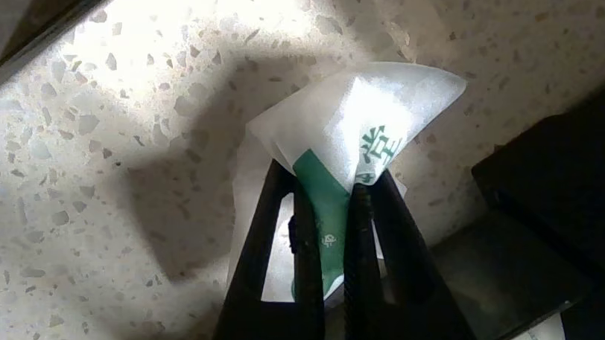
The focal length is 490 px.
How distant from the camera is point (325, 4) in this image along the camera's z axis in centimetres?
12.6

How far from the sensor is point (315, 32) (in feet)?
0.419

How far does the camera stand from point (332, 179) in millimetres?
110

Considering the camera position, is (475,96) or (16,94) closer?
(16,94)

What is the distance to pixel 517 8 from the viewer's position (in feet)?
0.457

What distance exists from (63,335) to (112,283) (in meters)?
0.024

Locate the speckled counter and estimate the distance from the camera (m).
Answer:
(30, 215), 0.128 m

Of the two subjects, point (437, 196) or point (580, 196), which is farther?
point (437, 196)

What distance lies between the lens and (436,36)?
0.136 meters

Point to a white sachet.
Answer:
(352,119)

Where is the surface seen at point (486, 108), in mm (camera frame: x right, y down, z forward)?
(55, -19, 148)

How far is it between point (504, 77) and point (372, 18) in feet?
0.152

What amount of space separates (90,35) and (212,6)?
3.1cm

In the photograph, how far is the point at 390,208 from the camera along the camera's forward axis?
4.15 inches

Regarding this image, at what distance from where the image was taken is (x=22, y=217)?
0.128m

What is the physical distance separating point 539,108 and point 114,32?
0.125m

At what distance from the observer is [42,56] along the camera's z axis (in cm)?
11.6

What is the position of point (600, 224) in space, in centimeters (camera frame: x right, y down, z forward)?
(7.0, 1.3, 11.5)
